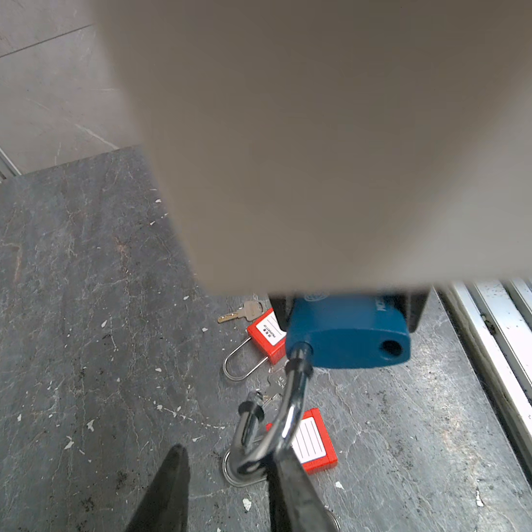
To help a person at the camera spot the key at (249, 310), should I tell them it's right or left of the blue padlock?
[A] left
[B] right
-> A
Is less or more of the blue padlock found on the photo's right half than on its left half?
[A] less
[B] more
-> B
If this were one lens of a stereo pair, which would show the smaller disparity between left and right images: the blue padlock or the key at (249, 310)?
[A] the key
[B] the blue padlock
-> A
Suppose the key at (249, 310) and the blue padlock traded spots. Would the key at (249, 310) then be farther from the camera than the blue padlock?
[A] no
[B] yes
-> A
